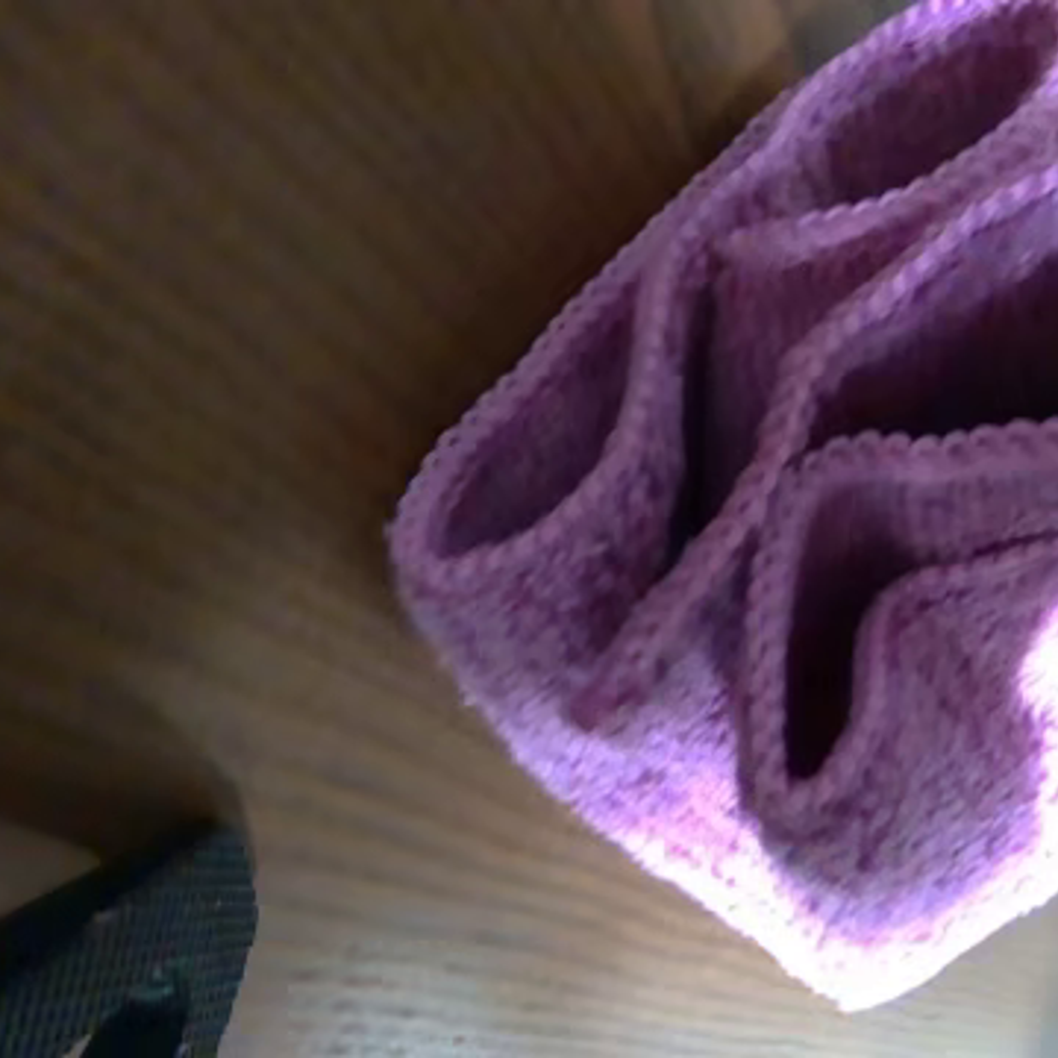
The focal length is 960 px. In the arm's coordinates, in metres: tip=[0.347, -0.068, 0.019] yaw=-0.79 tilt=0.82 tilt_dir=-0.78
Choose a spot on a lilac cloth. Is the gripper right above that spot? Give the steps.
Lilac cloth: at (850, 530)
Where the gripper would land: (556, 792)
Error right in the image: about 0.020 m
Error up in the image: about 0.033 m
Image right, in the arm's axes = (cos(yaw), sin(yaw)) = (cos(-0.79), sin(-0.79)) = (0.704, -0.710)
Image up, in the arm's axes = (-sin(yaw), cos(yaw)) = (0.710, 0.704)
Move = error right * image right + error up * image up = 0.020 * (0.704, -0.710) + 0.033 * (0.710, 0.704) = (0.038, 0.009) m
Goal = tip + move = (0.347, -0.068) + (0.038, 0.009) = (0.385, -0.059) m
Distance to move = sqrt(0.038^2 + 0.009^2) = 0.039 m
Lined up (within 0.02 m)? 0.039 >= 0.02, so no
